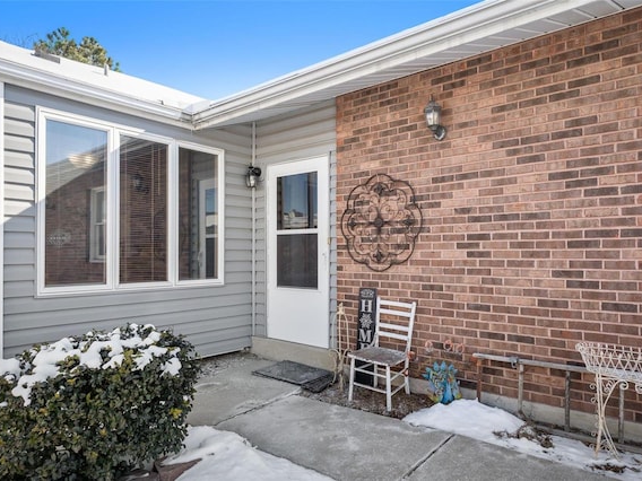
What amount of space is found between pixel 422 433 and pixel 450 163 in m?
2.13

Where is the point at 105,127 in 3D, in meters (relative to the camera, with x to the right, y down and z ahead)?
(-2.09, -1.10, 4.19)

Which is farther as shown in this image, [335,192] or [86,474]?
[335,192]

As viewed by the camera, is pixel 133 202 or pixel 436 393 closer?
pixel 436 393

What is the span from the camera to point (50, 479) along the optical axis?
7.06 ft

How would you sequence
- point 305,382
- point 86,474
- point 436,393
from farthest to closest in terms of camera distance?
point 305,382 > point 436,393 > point 86,474

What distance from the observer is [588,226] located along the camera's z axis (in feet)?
9.65

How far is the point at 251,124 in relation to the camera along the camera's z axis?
5.41m

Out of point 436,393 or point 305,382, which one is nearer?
point 436,393

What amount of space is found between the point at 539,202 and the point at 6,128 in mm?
4262

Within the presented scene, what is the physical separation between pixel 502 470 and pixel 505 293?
4.28 ft

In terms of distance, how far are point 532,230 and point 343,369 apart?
2.14 m

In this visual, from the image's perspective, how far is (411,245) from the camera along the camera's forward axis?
387 centimetres

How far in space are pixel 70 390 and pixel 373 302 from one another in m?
2.63

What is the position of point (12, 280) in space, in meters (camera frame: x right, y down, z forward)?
(-2.54, 0.33, 3.57)

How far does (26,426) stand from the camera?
213 centimetres

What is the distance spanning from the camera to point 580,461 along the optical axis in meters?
2.57

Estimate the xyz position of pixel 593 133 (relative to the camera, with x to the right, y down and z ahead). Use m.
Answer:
(1.87, -0.73, 2.92)

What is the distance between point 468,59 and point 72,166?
142 inches

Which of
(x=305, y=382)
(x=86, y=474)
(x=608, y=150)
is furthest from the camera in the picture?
(x=305, y=382)

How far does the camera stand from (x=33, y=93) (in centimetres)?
372

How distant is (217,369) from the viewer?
464 centimetres

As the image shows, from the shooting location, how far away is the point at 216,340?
5013 millimetres
